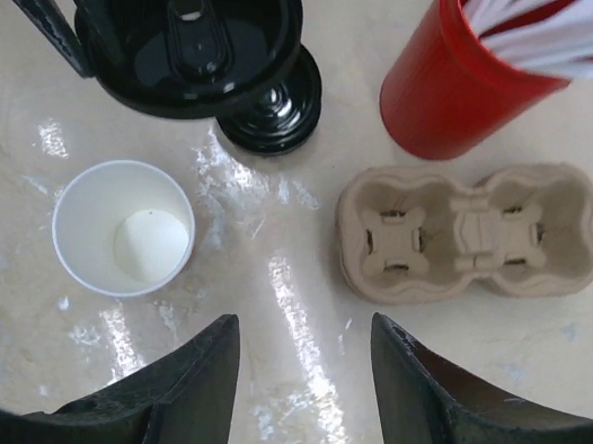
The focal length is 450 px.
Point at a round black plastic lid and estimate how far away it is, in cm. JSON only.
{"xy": [275, 125], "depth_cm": 35.2}
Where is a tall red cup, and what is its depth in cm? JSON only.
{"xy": [449, 94], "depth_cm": 30.9}
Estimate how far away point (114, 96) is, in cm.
17.6
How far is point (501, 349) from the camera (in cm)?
40.8
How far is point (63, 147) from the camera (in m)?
0.368
